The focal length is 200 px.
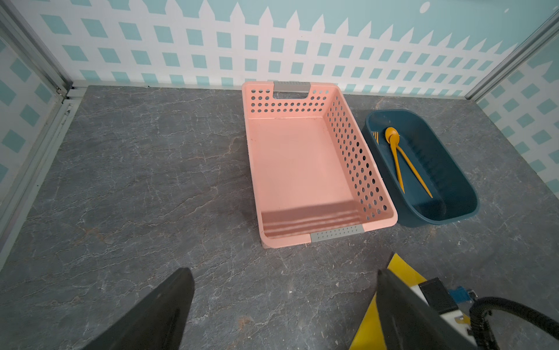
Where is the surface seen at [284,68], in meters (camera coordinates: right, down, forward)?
(0.002, -0.246, 0.510)

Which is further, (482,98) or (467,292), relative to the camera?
(482,98)

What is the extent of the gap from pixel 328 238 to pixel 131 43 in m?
0.53

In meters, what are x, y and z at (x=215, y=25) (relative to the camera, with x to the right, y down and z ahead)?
(-0.142, -0.281, 0.408)

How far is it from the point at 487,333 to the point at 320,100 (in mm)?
412

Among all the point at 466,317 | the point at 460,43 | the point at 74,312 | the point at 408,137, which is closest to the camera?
the point at 466,317

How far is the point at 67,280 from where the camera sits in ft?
0.85

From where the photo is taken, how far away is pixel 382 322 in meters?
0.09

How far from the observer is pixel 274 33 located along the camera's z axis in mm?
439

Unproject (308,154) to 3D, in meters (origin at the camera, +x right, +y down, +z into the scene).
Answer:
(0.054, -0.031, 0.424)

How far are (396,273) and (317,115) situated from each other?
1.117 feet

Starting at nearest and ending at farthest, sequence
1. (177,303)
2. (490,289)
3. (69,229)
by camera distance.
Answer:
(177,303), (69,229), (490,289)

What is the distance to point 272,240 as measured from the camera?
0.25m

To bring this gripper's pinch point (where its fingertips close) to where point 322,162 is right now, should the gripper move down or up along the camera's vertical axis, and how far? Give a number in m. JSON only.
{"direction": "up", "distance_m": 0.064}

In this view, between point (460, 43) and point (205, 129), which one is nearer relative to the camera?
point (205, 129)

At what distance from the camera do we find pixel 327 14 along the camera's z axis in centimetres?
42.5

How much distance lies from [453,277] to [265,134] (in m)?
0.43

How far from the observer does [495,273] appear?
36.8 centimetres

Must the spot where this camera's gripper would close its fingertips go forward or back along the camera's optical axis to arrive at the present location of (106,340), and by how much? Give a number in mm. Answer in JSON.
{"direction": "back", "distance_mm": 38}

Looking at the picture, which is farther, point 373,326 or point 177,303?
point 373,326

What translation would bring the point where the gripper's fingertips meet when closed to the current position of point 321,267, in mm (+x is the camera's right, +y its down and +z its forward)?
(64, 100, 226)

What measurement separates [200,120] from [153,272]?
0.916 feet

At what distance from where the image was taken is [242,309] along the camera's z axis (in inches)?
10.85

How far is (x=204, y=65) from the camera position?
47.0cm

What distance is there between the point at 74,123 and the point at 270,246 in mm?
438

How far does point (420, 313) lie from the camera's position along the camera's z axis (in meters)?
0.07

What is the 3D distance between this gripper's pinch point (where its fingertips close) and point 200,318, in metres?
0.24
